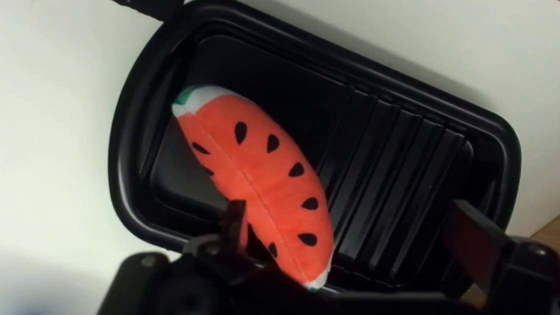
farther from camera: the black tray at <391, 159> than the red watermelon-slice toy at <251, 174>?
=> yes
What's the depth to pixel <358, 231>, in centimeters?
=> roughly 26.3 centimeters
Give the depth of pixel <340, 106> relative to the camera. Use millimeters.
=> roughly 248 millimeters
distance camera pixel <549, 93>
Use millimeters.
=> roughly 263 millimeters
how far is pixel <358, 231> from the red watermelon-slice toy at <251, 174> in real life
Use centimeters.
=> roughly 10.4 centimeters
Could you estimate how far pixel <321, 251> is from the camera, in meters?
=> roughly 0.212 meters
